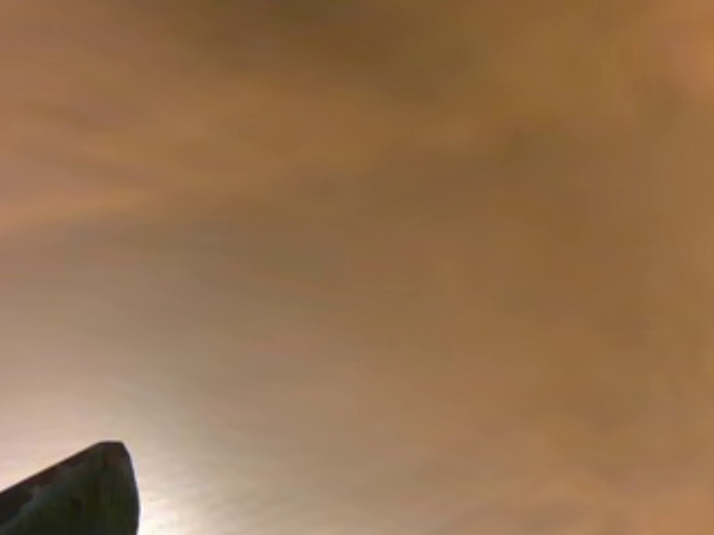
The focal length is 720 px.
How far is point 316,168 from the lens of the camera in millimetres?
253

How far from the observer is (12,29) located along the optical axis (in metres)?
0.236

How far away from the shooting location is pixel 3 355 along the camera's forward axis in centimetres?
24.4

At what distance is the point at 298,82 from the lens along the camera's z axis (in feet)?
0.819

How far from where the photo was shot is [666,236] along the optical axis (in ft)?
0.908

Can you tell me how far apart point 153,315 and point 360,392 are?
74 mm

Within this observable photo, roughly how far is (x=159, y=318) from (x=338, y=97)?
0.311 ft

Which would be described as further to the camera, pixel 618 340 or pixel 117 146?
pixel 618 340

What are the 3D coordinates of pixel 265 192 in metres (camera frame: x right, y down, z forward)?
(-0.030, -0.026, 0.251)

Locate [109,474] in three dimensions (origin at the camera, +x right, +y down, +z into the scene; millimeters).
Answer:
(-30, 26, 97)

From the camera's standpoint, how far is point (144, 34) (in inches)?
9.50

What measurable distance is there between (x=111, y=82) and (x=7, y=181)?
0.043 m

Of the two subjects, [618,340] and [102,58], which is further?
[618,340]

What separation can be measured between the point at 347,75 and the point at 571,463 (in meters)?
0.173

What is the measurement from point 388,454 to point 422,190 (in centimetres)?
9.7

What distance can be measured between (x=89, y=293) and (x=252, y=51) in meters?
0.094

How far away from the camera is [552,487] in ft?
0.914

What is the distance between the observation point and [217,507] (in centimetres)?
25.8

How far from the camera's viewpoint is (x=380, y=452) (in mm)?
266

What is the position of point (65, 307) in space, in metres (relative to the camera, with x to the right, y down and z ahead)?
(-0.090, 0.012, 0.245)
